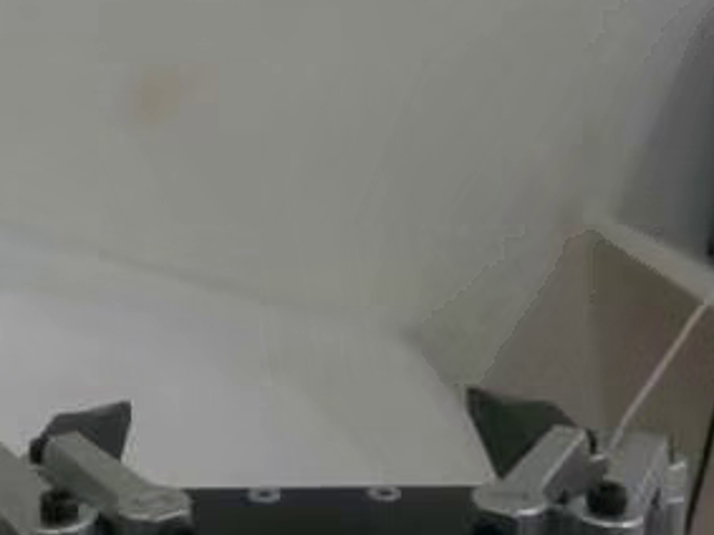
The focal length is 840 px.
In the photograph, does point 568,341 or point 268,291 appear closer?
point 268,291

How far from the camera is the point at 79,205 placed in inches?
25.38

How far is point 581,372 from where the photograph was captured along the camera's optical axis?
32.78 inches

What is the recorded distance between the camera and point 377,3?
0.66m

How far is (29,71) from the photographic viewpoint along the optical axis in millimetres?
598

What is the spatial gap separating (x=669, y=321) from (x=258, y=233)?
1.332ft

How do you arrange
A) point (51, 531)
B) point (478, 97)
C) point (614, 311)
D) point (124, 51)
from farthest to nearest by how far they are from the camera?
point (614, 311) → point (478, 97) → point (124, 51) → point (51, 531)

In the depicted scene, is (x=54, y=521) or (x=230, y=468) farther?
(x=230, y=468)

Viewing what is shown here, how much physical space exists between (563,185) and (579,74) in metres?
0.10

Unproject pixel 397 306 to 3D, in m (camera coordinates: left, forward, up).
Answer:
(-0.034, 0.756, -0.034)

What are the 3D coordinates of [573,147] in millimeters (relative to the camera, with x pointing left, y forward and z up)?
(-187, 750, 106)

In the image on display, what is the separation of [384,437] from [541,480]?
0.39 meters

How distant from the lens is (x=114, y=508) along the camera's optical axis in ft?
0.48

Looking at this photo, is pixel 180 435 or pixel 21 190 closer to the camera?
pixel 180 435

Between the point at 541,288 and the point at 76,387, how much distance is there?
47.0 cm

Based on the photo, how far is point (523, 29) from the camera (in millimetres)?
697

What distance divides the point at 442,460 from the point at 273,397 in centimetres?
11.7

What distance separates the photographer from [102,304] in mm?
576

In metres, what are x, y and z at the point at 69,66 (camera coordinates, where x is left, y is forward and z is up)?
(0.218, 0.605, 0.151)

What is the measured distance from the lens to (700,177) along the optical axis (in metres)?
0.80

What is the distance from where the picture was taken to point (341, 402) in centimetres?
57.5

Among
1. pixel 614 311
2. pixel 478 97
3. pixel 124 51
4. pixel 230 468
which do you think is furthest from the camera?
pixel 614 311

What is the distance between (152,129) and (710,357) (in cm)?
56.1
